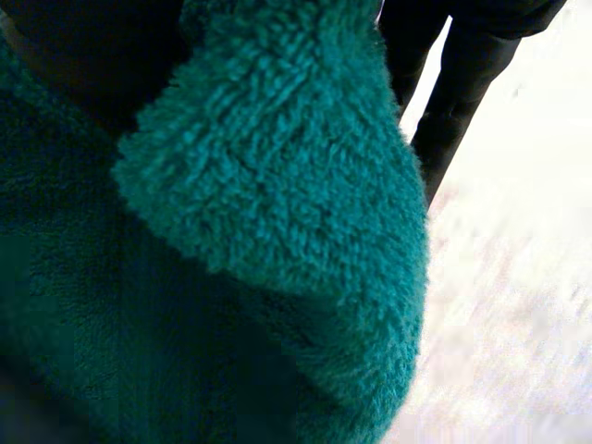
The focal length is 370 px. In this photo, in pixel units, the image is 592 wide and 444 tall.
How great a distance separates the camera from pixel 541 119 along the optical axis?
60.3 cm

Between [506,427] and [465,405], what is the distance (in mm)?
54

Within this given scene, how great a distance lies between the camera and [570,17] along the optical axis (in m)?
0.678

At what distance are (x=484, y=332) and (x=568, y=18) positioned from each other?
617mm

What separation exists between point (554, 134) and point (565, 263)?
0.219m

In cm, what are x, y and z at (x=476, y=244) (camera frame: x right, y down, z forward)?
(26.7, 3.7, 52.6)

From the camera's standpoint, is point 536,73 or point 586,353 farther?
point 536,73

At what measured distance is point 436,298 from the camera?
19.60 inches

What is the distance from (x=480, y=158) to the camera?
57.3cm

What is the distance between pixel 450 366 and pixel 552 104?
18.77 inches

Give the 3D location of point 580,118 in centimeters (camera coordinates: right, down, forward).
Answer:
(48.4, -16.8, 60.7)

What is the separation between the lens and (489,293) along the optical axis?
503 millimetres

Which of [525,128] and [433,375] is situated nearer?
[433,375]

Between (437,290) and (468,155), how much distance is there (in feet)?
0.741

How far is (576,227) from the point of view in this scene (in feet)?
1.779

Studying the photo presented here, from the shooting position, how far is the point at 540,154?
58.1 cm

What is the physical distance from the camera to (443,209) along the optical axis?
1.775 feet

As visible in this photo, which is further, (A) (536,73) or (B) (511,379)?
(A) (536,73)

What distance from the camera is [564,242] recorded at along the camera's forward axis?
1.747 feet

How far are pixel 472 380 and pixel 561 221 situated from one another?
28.0 cm

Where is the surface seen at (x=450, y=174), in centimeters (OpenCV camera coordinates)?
(24.5, -6.9, 56.2)
